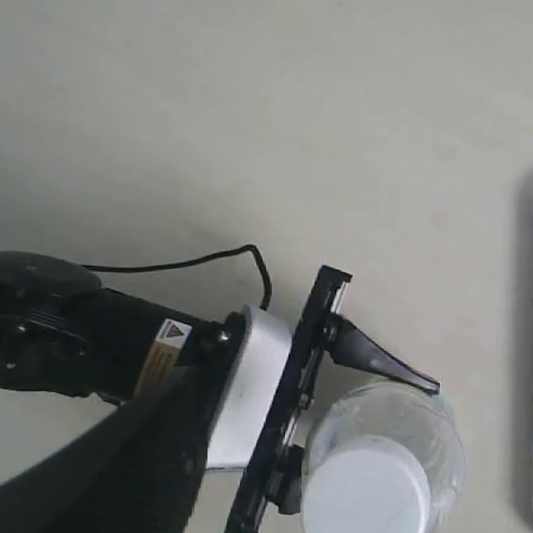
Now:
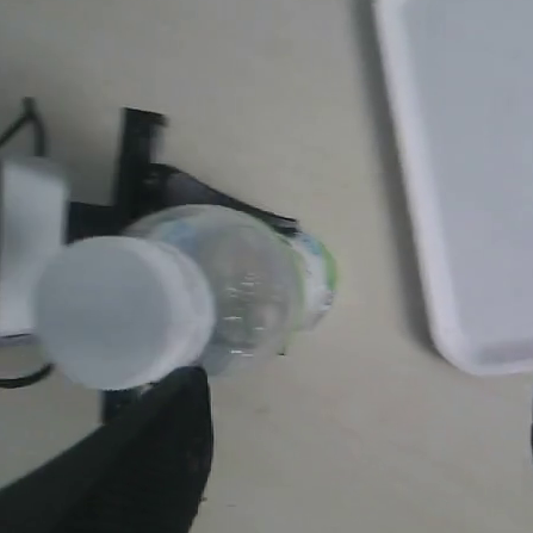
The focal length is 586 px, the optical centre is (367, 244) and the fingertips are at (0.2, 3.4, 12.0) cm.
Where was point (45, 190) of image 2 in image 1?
[279, 349]
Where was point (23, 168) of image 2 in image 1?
[264, 327]
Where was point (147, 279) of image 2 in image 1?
[406, 485]
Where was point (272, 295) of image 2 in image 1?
[447, 481]
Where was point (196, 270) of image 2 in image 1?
[421, 468]
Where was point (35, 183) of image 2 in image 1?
[271, 341]
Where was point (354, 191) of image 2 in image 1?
[485, 358]
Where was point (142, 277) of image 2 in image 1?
[403, 483]
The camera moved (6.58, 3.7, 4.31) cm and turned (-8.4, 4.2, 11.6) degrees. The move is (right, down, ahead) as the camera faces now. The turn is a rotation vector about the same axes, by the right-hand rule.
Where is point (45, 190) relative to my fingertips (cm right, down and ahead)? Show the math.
Same point in image 1: (279, 349)
Lens distortion: small
Corrected for the turn = (279, 349) rotated by (8.4, -4.2, -11.6) degrees = (251, 283)
Shift in x = 251 - 45 = 206 px
Pixels from centre = 251 - 367 = -116 px
Depth = (focal length * move right - pixels from centre * move ahead) / shift = (586 * 6.58 - (-116) * 4.31) / 206 = (3855.88 - (-499.96)) / 206 = 4355.84 / 206 = 21.1 cm
Right of the camera ~ -11.4 cm
Down from the camera ~ -2.0 cm
From the fingertips = (right, down, depth) - fingertips = (-11.4, -2.0, 21.1) - (0.2, 3.4, 12.0) = (-11.6, -5.4, 9.1) cm
Between the fingers? no
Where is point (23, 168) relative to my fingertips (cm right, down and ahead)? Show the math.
Same point in image 1: (264, 327)
Lens distortion: small
Corrected for the turn = (264, 327) rotated by (8.4, -4.2, -11.6) degrees = (231, 265)
Shift in x = 231 - 23 = 208 px
Pixels from centre = 231 - 367 = -136 px
Depth = (focal length * move right - pixels from centre * move ahead) / shift = (586 * 6.58 - (-136) * 4.31) / 208 = (3855.88 - (-586.16)) / 208 = 4442.04 / 208 = 21.4 cm
Right of the camera ~ -12.4 cm
Down from the camera ~ -2.7 cm
From the fingertips = (right, down, depth) - fingertips = (-12.4, -2.7, 21.4) - (0.2, 3.4, 12.0) = (-12.6, -6.1, 9.4) cm
Between the fingers? no
